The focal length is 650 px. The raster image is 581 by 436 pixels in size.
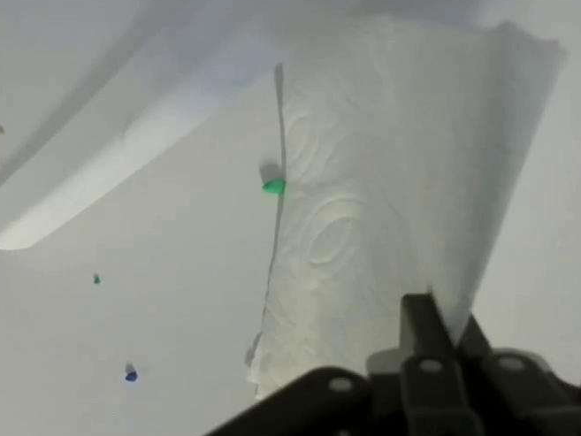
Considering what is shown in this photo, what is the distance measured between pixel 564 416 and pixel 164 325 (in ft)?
0.71

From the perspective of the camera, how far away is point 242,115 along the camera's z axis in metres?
0.26

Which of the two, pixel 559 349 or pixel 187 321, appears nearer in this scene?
pixel 559 349

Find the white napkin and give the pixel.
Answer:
(353,220)

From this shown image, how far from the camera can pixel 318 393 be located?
0.375 feet

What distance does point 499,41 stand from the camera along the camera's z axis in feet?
0.47

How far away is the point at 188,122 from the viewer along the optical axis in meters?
0.27

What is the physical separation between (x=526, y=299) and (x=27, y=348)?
0.823 feet

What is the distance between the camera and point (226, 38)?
245mm

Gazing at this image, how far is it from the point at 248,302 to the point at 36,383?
0.14 m

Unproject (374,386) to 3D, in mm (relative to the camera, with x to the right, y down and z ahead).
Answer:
(17, 33, 126)

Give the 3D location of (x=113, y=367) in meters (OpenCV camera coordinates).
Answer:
(-0.084, 0.071, 0.309)

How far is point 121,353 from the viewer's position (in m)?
0.30

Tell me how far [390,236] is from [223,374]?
140mm

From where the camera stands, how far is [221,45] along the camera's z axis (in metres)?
0.25

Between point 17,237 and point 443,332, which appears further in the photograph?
point 17,237

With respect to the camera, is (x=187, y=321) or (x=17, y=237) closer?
(x=187, y=321)

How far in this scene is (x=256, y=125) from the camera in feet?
0.85
